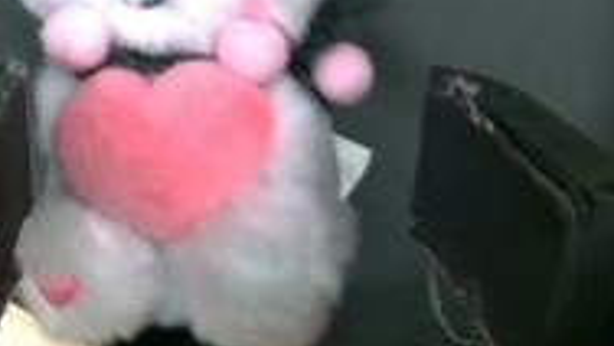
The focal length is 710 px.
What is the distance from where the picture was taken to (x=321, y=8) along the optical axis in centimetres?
10.4

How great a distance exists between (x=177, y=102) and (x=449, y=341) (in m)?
0.09

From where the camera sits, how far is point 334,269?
0.10 m

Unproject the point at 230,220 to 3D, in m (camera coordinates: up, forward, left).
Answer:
(-0.006, 0.098, 0.011)

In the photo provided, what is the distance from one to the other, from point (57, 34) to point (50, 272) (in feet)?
0.12

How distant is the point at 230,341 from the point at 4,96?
4.6 centimetres

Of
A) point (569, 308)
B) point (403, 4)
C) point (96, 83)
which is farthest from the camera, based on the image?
point (403, 4)

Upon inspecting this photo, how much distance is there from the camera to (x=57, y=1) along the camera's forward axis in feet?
0.34

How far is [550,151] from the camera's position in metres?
0.08

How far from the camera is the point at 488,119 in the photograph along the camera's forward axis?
3.54 inches

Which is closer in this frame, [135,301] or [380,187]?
[135,301]

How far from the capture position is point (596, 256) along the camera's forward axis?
77 millimetres

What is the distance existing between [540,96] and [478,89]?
0.07 metres

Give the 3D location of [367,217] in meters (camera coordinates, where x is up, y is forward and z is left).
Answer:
(-0.009, 0.153, -0.012)

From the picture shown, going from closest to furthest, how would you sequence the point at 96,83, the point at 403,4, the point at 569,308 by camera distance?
the point at 569,308
the point at 96,83
the point at 403,4

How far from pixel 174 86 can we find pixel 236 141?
0.01 m

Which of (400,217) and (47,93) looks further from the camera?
(400,217)

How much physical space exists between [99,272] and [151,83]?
0.093ft

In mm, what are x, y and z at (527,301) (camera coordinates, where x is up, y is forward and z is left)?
(-13, 83, -23)

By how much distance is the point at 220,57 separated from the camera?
101mm

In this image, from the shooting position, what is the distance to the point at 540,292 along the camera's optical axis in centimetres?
8.1

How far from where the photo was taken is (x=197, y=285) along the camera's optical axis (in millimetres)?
101

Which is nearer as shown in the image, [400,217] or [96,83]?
[96,83]
